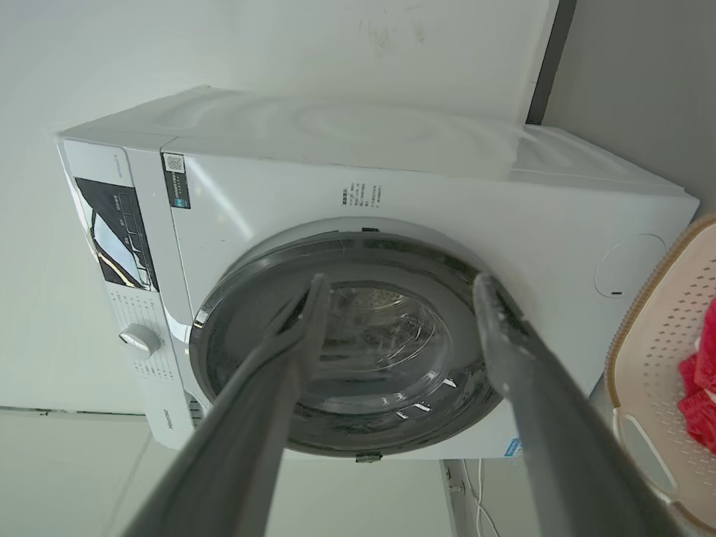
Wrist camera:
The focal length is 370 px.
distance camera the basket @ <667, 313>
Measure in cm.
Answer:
42.9
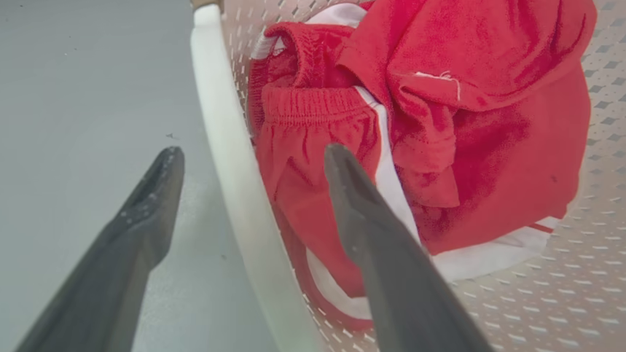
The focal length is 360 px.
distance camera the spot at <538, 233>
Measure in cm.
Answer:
27.4
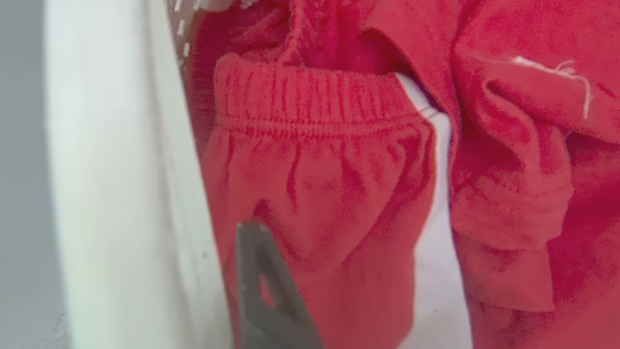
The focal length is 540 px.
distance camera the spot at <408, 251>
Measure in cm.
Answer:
16.0
